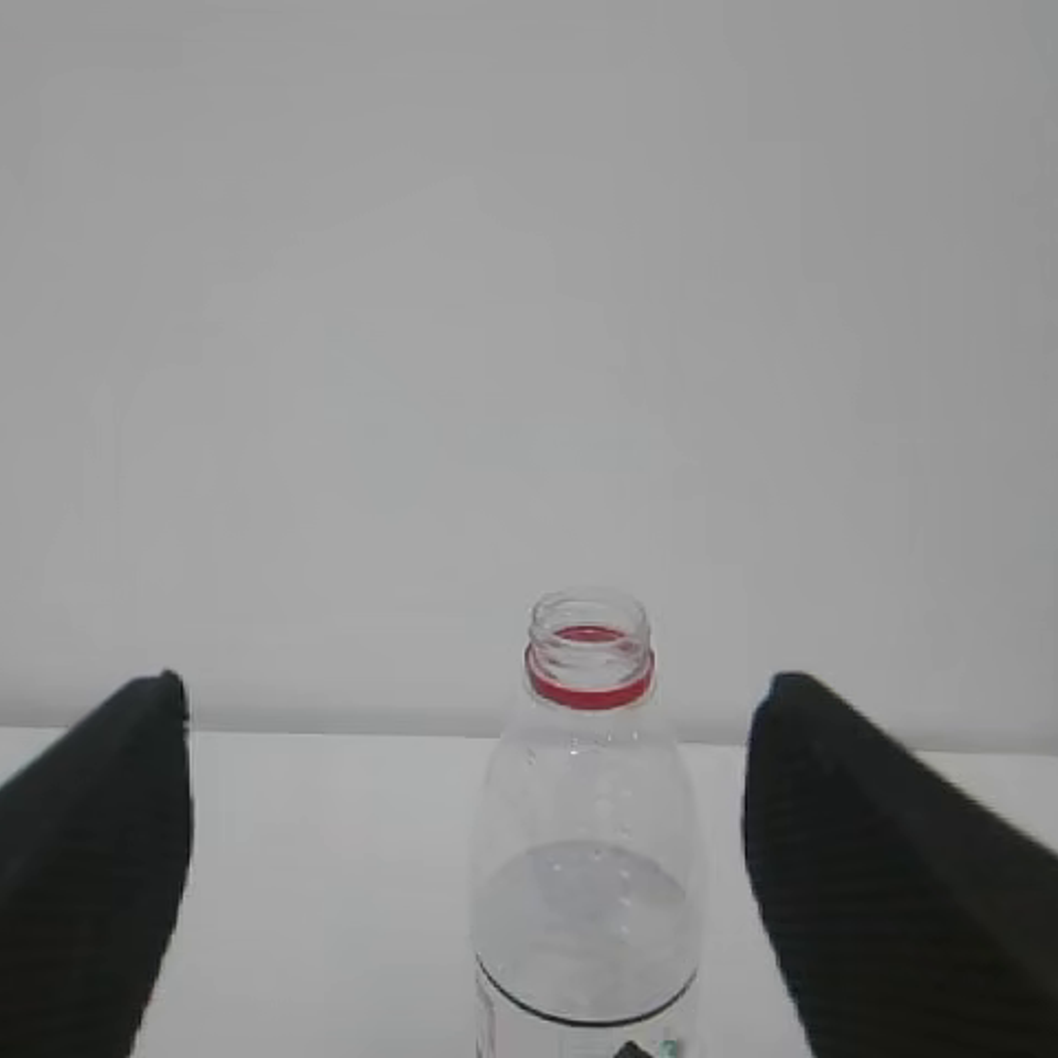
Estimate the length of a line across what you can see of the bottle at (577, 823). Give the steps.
True size ≈ 5.7 cm
Edge pixels: (474, 823), (695, 823)
Apparent size = 695 − 474 = 221 px
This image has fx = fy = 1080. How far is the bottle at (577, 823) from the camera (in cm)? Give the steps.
Depth = focal length × true size / apparent size = 1080 × 5.7 / 221 = 27.9 cm
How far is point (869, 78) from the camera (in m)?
0.434
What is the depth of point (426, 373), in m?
0.503
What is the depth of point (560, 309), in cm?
48.6
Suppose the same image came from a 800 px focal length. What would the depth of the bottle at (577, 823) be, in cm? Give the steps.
Depth = focal length × true size / apparent size = 800 × 5.7 / 221 = 20.6 cm
